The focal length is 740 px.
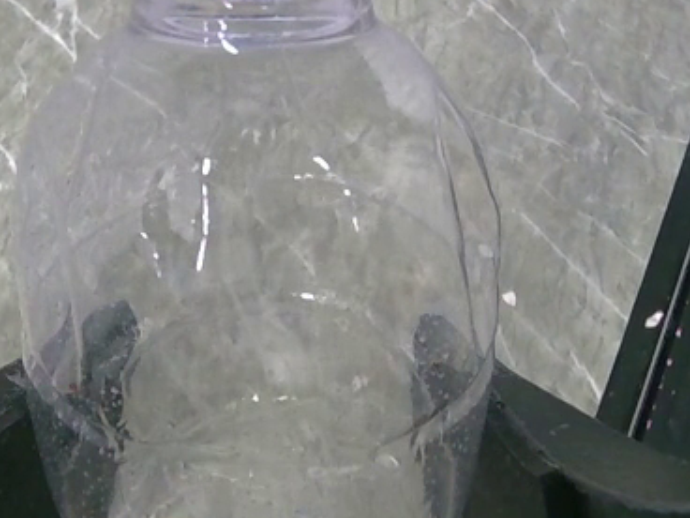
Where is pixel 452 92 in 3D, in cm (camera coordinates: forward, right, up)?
(50.3, 7.3, 11.3)

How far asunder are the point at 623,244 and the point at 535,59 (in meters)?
0.144

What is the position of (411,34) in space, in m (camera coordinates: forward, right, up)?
(0.515, 0.046, 0.158)

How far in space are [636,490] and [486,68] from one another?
1.571 feet

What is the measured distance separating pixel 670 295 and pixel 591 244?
5.9 centimetres

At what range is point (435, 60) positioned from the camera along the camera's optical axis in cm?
50.9

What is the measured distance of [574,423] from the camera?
91 mm

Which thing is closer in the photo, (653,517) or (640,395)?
(653,517)

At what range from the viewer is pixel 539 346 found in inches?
17.83

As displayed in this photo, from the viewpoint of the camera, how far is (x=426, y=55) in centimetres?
51.0

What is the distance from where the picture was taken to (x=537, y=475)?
7.5cm

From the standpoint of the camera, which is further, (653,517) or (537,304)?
(537,304)

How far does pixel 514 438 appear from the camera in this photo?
3.36 inches

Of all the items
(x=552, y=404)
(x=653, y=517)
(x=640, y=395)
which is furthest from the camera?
(x=640, y=395)

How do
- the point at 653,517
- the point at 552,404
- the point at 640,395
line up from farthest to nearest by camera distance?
the point at 640,395, the point at 552,404, the point at 653,517

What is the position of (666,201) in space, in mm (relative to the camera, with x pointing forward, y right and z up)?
(496, 213, 38)

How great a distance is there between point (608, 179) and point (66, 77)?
0.366m

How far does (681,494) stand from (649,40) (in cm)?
54.1

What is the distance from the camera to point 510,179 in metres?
0.487

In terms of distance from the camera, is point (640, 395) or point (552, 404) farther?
point (640, 395)

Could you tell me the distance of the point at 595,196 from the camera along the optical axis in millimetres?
490

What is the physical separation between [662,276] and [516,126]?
0.444 feet

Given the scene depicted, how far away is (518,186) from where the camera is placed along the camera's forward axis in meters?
0.486
